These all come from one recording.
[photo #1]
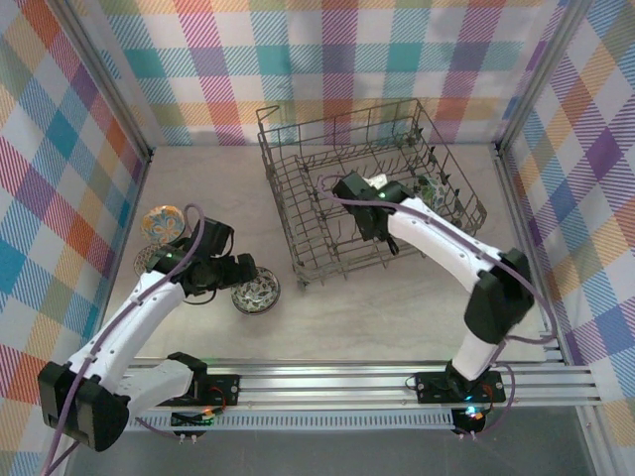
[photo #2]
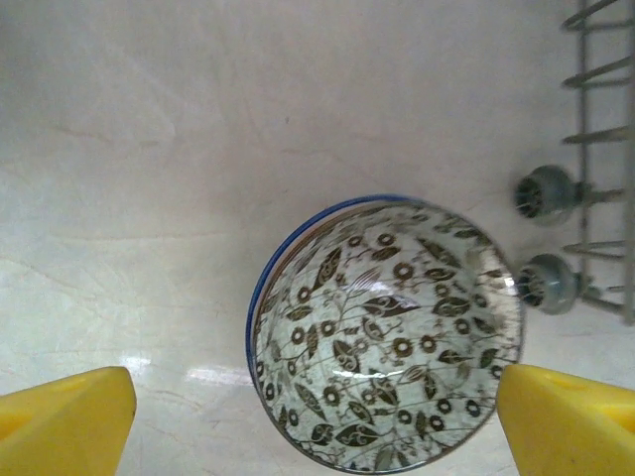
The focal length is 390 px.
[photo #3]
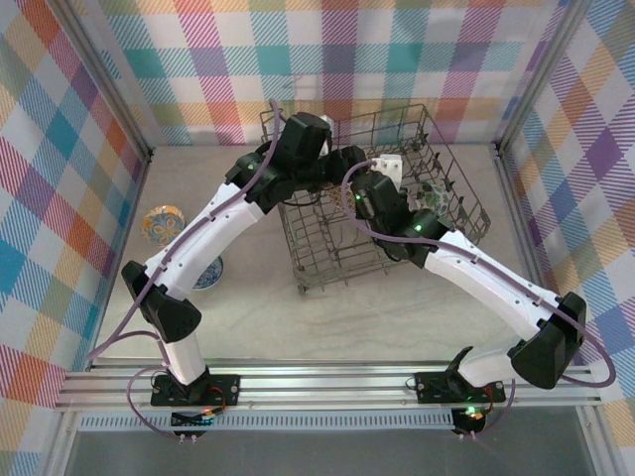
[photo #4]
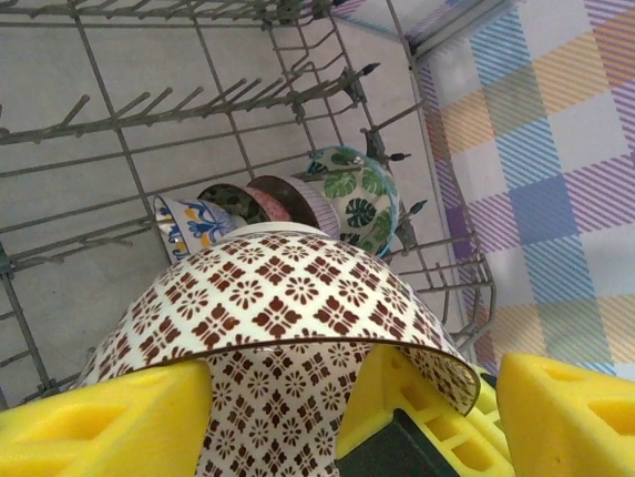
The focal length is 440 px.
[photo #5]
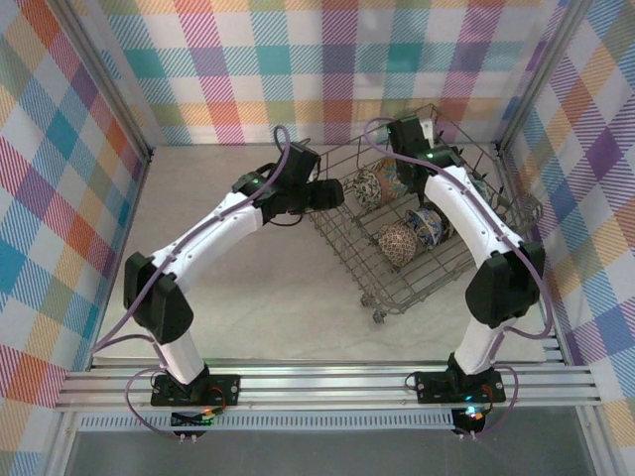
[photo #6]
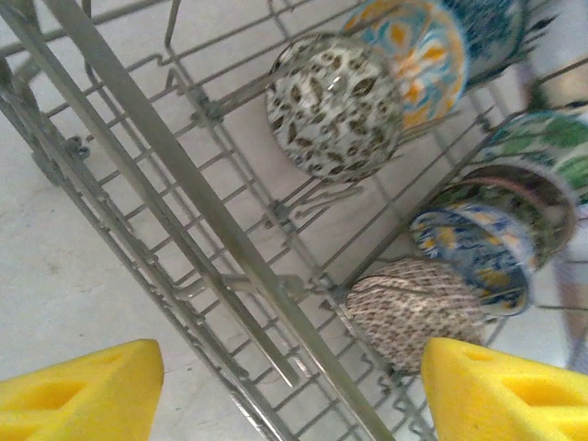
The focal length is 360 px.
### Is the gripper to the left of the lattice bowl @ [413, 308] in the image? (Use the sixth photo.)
yes

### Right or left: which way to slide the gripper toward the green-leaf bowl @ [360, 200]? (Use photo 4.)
right

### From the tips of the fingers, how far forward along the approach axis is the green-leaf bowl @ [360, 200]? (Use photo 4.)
0.374m

